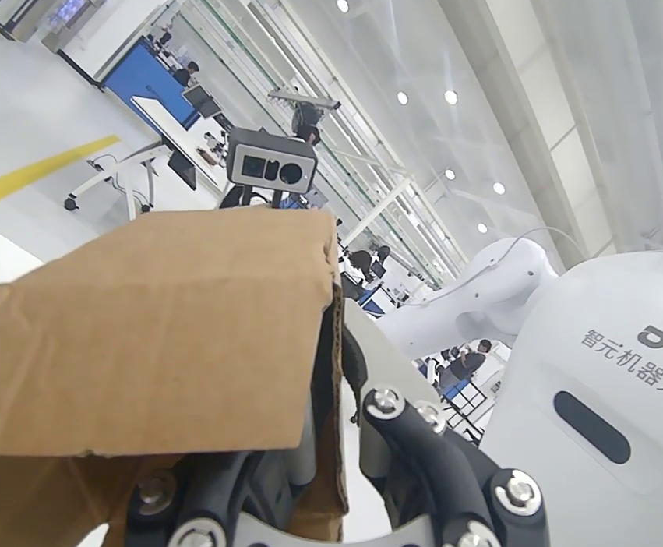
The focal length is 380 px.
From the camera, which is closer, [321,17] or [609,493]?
[609,493]

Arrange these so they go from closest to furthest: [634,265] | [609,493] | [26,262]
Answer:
[609,493] < [634,265] < [26,262]

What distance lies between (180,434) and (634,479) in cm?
30.6

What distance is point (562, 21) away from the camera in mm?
3643

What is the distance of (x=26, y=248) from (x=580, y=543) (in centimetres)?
206.2

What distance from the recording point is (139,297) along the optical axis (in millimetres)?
79

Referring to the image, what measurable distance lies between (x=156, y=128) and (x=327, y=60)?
4448 mm

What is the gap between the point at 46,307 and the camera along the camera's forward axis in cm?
7.6

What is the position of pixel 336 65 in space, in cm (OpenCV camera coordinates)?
(7.9, -311.7, 574.5)

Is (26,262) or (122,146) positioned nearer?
(26,262)

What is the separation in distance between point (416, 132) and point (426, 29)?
1.522 meters

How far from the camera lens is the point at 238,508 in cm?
6.6

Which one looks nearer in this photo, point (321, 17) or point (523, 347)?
point (523, 347)

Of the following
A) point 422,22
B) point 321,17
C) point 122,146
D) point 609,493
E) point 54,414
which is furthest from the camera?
point 321,17

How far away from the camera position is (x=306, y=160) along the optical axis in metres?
0.289

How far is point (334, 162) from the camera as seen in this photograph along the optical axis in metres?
6.270

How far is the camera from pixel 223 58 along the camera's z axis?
5659mm

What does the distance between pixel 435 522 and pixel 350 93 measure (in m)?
6.504

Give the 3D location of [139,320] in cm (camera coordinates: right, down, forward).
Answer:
(-3.9, 1.0, 7.5)

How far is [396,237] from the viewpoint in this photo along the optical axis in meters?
6.218

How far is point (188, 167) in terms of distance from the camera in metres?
2.372

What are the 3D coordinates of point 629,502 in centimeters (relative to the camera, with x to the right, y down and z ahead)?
(20.2, 15.5, 22.7)

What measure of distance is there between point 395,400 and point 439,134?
6.323m
